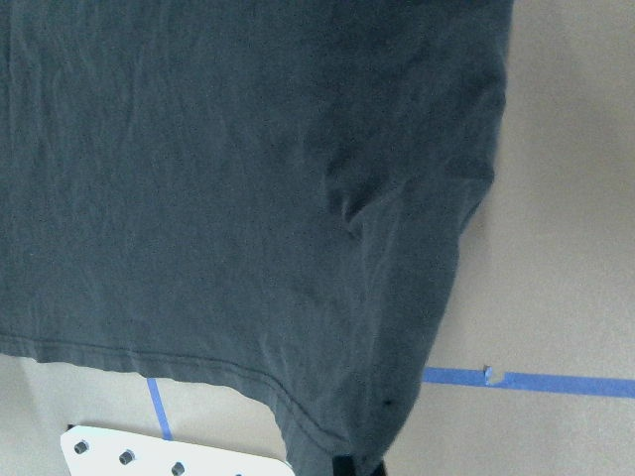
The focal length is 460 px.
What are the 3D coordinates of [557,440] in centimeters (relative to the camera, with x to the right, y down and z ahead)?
(12.8, 11.0, 24.6)

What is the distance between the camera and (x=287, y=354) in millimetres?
298

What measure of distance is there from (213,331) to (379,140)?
0.586 ft

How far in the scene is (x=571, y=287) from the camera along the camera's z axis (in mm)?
223

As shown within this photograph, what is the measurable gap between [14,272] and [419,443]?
1.228 feet

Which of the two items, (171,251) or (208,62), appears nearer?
(208,62)

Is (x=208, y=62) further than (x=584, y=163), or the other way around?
(x=208, y=62)

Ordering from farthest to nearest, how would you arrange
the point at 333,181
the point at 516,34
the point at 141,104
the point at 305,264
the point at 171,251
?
1. the point at 171,251
2. the point at 141,104
3. the point at 305,264
4. the point at 333,181
5. the point at 516,34

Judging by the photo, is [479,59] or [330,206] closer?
[479,59]

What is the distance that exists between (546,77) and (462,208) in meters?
0.069

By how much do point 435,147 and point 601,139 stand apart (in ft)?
0.237

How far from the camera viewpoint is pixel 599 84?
198 mm

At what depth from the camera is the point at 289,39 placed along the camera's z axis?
0.808 feet

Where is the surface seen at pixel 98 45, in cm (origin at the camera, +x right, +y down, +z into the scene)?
(-14.7, -12.8, 30.5)

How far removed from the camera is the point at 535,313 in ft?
0.766

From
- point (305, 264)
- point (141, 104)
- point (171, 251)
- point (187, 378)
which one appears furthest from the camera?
point (187, 378)

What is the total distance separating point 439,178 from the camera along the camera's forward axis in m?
0.231

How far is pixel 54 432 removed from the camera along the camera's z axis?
0.458 metres

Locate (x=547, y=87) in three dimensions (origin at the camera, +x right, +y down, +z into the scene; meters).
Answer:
(0.103, -0.067, 0.206)

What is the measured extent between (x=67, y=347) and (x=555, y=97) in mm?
418

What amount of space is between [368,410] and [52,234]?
1.044ft

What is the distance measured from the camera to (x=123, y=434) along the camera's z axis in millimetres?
400

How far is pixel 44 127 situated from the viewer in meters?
0.351
